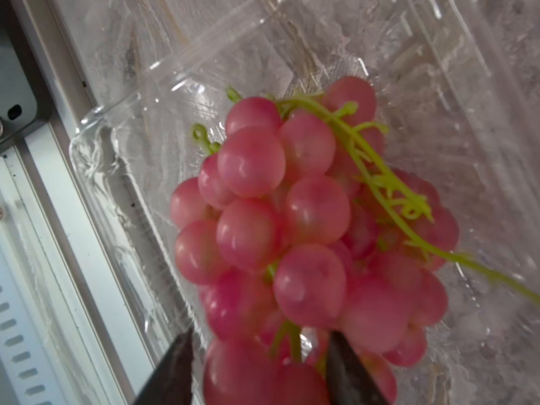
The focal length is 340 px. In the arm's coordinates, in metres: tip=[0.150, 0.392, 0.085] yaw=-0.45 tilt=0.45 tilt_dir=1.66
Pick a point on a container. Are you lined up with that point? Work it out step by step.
Container: pixel (531, 384)
Spot straight below the gripper: (256, 353)
Error right in the picture ≈ 0.105 m
Error up in the picture ≈ -0.043 m
Picture right, in the arm's axes = (cos(yaw), sin(yaw)) = (cos(-0.45), sin(-0.45)) = (0.900, -0.435)
Picture up, in the arm's axes = (-sin(yaw), cos(yaw)) = (0.435, 0.900)
Move = error right · picture right + error up · picture up = 0.105 · (0.900, -0.435) + (-0.043) · (0.435, 0.900) = (0.076, -0.084) m
Goal = tip + move = (0.150, 0.392) + (0.076, -0.084) = (0.226, 0.308) m
Length of the move = √(0.076² + (-0.084)²) = 0.113 m
Lined up (within 0.02 m)? 0.113 ≥ 0.02, so no
